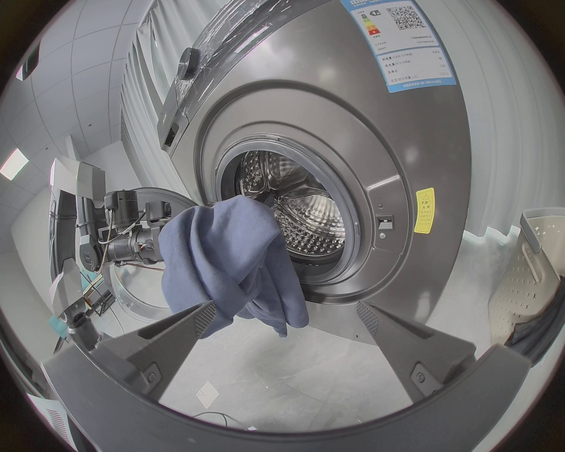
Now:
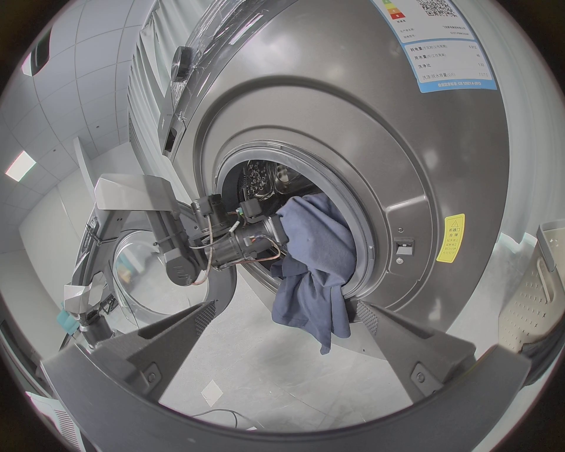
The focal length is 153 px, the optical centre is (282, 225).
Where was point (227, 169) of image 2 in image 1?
[227, 160]
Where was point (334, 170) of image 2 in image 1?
[322, 158]
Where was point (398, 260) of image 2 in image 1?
[381, 235]
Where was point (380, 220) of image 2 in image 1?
[363, 199]
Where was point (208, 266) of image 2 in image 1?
moved
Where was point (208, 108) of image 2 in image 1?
[212, 105]
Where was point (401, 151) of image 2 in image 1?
[375, 139]
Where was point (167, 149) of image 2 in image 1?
[167, 144]
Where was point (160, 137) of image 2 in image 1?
[159, 132]
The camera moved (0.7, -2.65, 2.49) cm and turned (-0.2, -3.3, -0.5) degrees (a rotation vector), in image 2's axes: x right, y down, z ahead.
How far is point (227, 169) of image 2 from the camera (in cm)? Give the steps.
In image 1: (227, 160)
Lens distortion: too large to triangulate
Estimated depth ≈ 23.3 cm
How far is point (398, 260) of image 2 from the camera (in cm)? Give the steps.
In image 1: (381, 235)
Lens distortion: too large to triangulate
Estimated depth ≈ 14.8 cm
